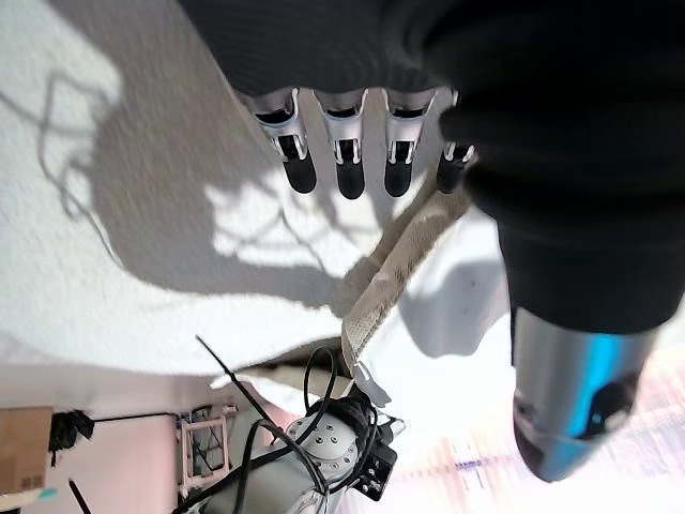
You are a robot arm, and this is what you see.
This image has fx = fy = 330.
Let me know the depth of the spot at column 64, row 119. Answer in cm. Answer in a sentence.
Answer: From the viewpoint of this photo, the spot at column 64, row 119 is 22.8 centimetres away.
Looking at this photo, what's the depth of the spot at column 101, row 301? Answer in cm. Answer in a sentence.
Answer: The camera sees the spot at column 101, row 301 at a depth of 37.1 centimetres.
In terms of distance from the camera, by what margin does the spot at column 181, row 233 exceed the spot at column 243, row 174? Answer in cm. Answer in a sentence.
Answer: The camera's distance to the spot at column 181, row 233 is greater than its distance to the spot at column 243, row 174 by 4.4 centimetres.
So how much further back is the spot at column 88, row 250 than the spot at column 610, row 402, then? Answer in cm. Answer in a sentence.
Answer: The offset in depth of the spot at column 88, row 250 relative to the spot at column 610, row 402 is 25.1 centimetres.
Could you work out the distance between the spot at column 88, row 250 and the spot at column 101, row 301? Answer in cm. Answer in a sentence.
Answer: The vector from the spot at column 88, row 250 to the spot at column 101, row 301 has a length of 7.7 centimetres.
The spot at column 577, row 280 is how far from the camera? Answer in cm. Answer in a sentence.
Answer: Looking through the camera, the spot at column 577, row 280 is about 6.0 centimetres away.
Using depth, how far is the spot at column 64, row 119 from the spot at column 181, row 233? Answer in cm. Answer in a sentence.
Answer: From the spot at column 64, row 119 to the spot at column 181, row 233 it is 11.9 centimetres.
